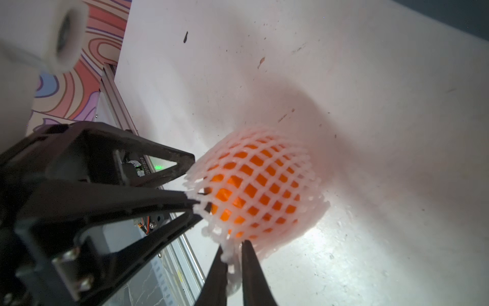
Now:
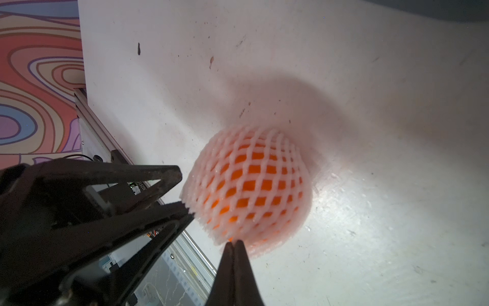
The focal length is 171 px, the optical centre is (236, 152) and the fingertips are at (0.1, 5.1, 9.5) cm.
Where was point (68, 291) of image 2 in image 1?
[77, 248]
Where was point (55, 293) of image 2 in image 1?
[69, 242]
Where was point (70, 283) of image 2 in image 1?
[83, 240]
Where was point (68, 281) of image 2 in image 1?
[82, 236]
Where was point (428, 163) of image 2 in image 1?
out of view
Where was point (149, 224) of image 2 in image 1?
[167, 204]
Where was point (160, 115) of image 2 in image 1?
[189, 105]
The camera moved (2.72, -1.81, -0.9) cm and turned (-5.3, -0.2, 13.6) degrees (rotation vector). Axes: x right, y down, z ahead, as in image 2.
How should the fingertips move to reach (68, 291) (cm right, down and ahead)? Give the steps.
Match in image 1: (77, 248)
Lens distortion: small
Corrected for the turn = (77, 248) rotated by (5.3, 0.2, -13.6) degrees = (110, 260)
Shift in x = 110 - 68 = 42 px
Pixels from centre = 110 - 236 = -126 px
Depth = (focal length * move right - pixels from centre * move ahead) / shift = (171 * 2.72 - (-126) * (-0.9)) / 42 = (465.12 - 113.4) / 42 = 351.72 / 42 = 8.4 cm
Right of the camera ~ -8.3 cm
Down from the camera ~ 6.4 cm
Offset = (right, down, depth) - fingertips = (-8.3, 6.4, 8.4) - (0.1, 5.1, 9.5) = (-8.4, 1.3, -1.1) cm
Would the fingertips close on that exact spot? no
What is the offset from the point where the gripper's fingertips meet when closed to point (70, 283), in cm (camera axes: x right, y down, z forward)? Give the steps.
Match in image 1: (83, 240)
Lens distortion: small
Corrected for the turn = (83, 240) rotated by (5.3, 0.2, -13.6) degrees = (113, 252)
Shift in x = 113 - 70 = 43 px
Pixels from centre = 113 - 236 = -123 px
Depth = (focal length * move right - pixels from centre * move ahead) / shift = (171 * 2.72 - (-123) * (-0.9)) / 43 = (465.12 - 110.7) / 43 = 354.42 / 43 = 8.2 cm
Right of the camera ~ -8.0 cm
Down from the camera ~ 5.9 cm
Offset = (right, down, depth) - fingertips = (-8.0, 5.9, 8.2) - (0.1, 5.1, 9.5) = (-8.1, 0.8, -1.3) cm
Would the fingertips close on that exact spot? no
